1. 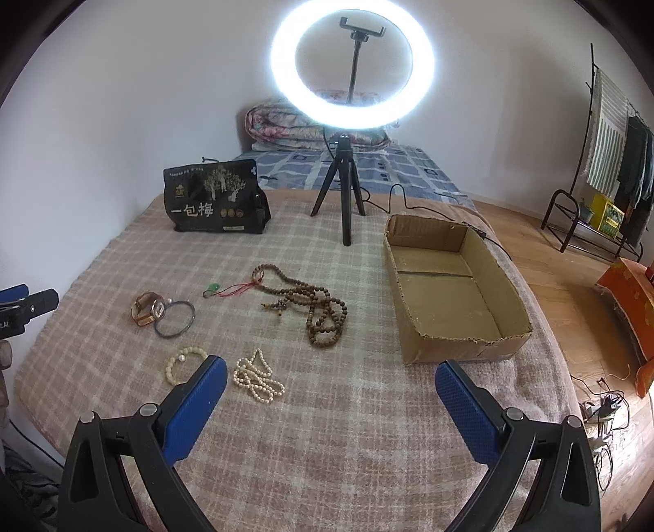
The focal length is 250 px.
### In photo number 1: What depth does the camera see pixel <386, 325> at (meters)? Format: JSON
{"answer_m": 0.318}

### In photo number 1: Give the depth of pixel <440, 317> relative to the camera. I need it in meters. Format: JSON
{"answer_m": 0.318}

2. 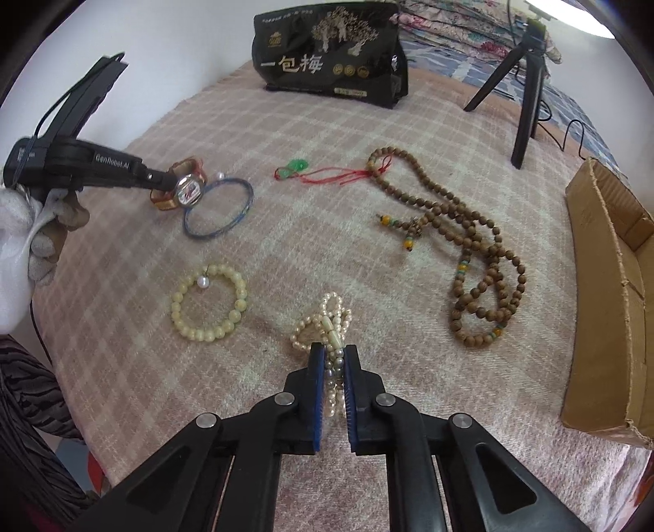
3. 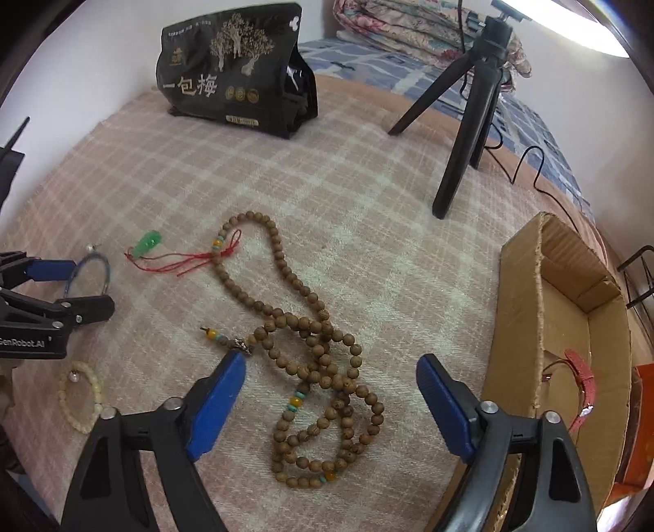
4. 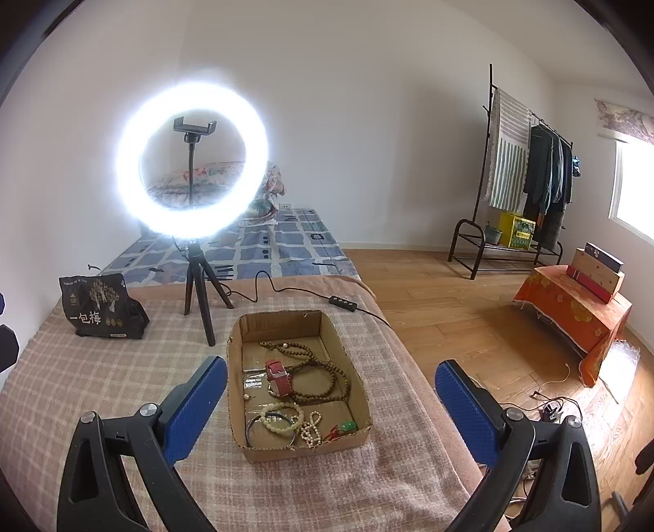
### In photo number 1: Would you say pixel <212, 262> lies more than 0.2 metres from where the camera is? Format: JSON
{"answer": true}

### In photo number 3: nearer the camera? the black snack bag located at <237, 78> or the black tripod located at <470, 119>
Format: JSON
{"answer": "black tripod"}

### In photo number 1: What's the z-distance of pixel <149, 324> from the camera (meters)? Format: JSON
{"answer_m": 0.299}

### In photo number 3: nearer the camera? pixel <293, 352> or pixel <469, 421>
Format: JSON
{"answer": "pixel <469, 421>"}

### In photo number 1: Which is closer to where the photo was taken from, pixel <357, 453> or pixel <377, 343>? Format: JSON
{"answer": "pixel <357, 453>"}

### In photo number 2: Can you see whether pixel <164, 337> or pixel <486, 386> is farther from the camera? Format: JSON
{"answer": "pixel <164, 337>"}

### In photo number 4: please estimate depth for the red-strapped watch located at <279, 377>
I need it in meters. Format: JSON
{"answer_m": 0.331}

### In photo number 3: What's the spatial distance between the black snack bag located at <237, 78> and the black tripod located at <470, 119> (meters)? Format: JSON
{"answer_m": 0.228}

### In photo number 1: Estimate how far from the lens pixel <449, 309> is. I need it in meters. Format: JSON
{"answer_m": 0.330}

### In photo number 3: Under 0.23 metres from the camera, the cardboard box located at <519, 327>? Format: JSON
{"answer": true}

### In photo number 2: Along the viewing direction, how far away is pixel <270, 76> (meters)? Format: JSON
{"answer_m": 0.290}

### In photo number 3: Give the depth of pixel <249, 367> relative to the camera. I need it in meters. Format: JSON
{"answer_m": 0.133}

